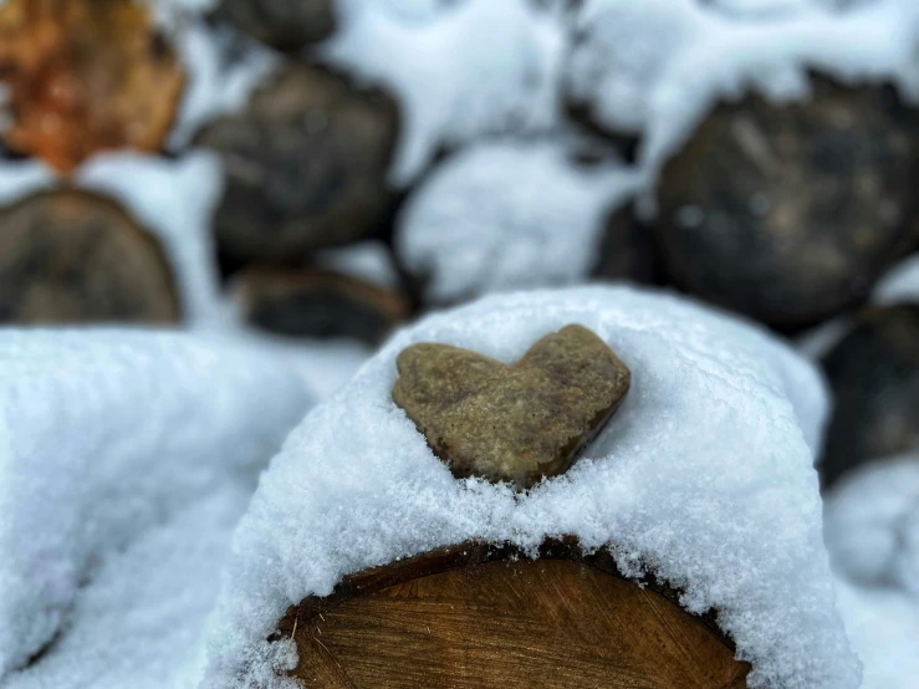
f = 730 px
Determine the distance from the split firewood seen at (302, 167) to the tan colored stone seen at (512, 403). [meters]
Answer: 0.294m
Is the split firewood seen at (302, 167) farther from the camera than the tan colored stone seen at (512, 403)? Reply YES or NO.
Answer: YES
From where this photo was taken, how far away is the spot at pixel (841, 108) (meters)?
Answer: 0.378m
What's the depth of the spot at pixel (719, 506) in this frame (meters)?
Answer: 0.191m
